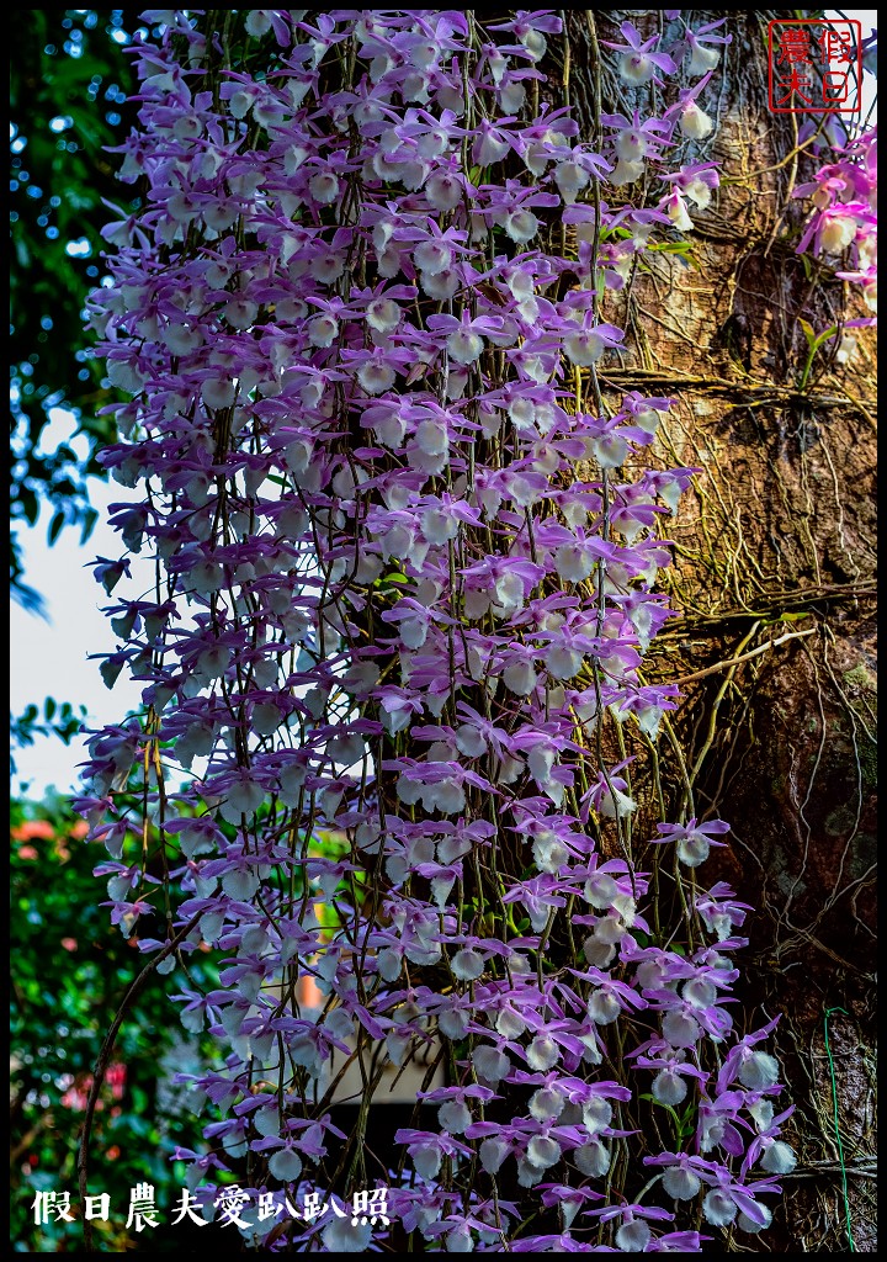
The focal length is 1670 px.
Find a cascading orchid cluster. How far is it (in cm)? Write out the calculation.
Pixel: (415, 629)
Endpoints: (335, 10), (494, 1247)
Apparent size = sqrt((494 - 335)^2 + (1247 - 10)^2) = 1247 px
Physical size ≈ 78.0 cm
Distance from the camera = focal length * physical size / apparent size = 1670 * 78.0 / 1247 = 104.5 cm
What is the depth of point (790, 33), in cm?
125.5
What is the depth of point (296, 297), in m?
1.04
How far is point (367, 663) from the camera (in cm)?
104.2
